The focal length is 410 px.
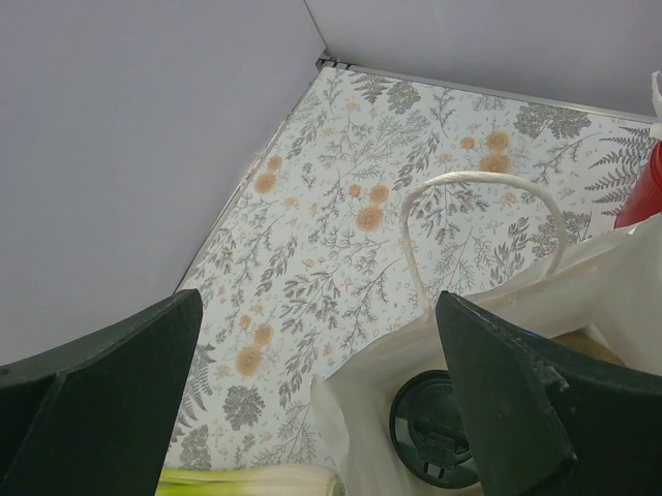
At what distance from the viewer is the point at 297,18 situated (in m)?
0.683

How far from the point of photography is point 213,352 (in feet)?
1.932

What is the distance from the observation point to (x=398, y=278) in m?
0.531

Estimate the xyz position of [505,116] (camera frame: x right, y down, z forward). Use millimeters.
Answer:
(256, -190, 565)

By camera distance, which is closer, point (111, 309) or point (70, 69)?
point (70, 69)

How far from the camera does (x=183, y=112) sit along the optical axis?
0.580 m

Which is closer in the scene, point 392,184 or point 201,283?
point 392,184

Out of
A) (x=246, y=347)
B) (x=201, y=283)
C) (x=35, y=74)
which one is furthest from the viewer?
(x=201, y=283)

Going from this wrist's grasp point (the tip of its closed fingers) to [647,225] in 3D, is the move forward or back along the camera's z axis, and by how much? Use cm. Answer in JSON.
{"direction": "forward", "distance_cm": 6.3}

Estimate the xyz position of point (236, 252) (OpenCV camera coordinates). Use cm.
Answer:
(-13.7, 0.1, 64.6)

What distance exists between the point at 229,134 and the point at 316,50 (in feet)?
0.802

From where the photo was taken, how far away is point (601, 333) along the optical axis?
1.173ft

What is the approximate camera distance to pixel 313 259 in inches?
23.17

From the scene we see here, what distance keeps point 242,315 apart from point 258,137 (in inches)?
12.39

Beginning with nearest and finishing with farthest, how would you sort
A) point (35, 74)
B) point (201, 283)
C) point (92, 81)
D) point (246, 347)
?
point (35, 74) < point (92, 81) < point (246, 347) < point (201, 283)

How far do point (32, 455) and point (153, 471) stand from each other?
0.173 feet

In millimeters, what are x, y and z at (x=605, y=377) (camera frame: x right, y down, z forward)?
(50, 22, 71)

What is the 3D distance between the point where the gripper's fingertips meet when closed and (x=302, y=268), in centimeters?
44.1

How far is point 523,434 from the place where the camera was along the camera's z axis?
3.39 inches

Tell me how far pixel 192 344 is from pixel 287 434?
412 millimetres

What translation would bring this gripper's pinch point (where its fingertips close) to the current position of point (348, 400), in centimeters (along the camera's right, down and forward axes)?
(1.8, 8.2, 12.3)

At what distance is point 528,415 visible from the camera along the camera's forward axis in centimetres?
8.4

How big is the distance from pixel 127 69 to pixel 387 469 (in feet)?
1.728

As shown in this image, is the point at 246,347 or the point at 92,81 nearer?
the point at 92,81

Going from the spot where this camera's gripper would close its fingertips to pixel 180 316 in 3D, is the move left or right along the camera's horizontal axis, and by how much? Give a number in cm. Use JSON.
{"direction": "left", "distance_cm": 4.4}

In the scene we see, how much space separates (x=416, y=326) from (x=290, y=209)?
424 mm

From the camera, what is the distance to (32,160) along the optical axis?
454 millimetres
